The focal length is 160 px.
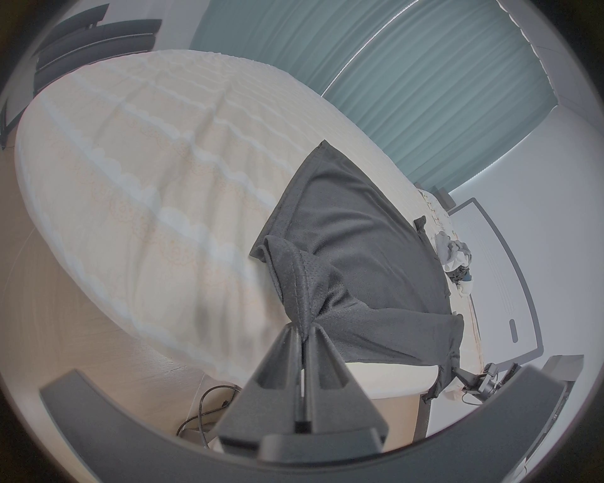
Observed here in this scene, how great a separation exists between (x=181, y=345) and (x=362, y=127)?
181.2 cm

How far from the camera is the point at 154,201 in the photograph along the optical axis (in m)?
0.094

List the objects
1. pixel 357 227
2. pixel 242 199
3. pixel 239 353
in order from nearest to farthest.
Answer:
pixel 239 353 < pixel 242 199 < pixel 357 227

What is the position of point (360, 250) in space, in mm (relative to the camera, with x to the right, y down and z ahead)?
(75, 11, 203)

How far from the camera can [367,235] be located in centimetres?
23.5

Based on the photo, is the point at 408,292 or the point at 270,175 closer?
the point at 270,175

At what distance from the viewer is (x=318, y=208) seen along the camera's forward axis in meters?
0.196

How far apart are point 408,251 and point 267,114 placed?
40.7 centimetres

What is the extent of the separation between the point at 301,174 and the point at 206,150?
12.2 centimetres

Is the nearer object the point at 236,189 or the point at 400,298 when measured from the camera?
the point at 236,189

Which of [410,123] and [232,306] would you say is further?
[410,123]

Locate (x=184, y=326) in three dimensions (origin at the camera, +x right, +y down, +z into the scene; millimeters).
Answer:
(-73, 53, 82)

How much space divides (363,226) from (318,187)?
87 mm

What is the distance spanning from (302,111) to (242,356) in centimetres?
56.2

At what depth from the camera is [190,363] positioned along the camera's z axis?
84mm

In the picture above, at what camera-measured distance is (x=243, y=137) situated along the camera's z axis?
0.189m

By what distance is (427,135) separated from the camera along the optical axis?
115.4 cm

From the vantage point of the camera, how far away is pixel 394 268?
0.806ft

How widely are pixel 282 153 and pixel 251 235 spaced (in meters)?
0.152

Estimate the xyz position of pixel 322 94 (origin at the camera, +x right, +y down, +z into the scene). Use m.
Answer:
(0.184, -1.334, 1.162)

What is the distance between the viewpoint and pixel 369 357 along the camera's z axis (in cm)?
15.3

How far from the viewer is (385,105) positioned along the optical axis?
1.097m

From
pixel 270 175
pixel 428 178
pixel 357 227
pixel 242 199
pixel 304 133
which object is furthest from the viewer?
pixel 428 178
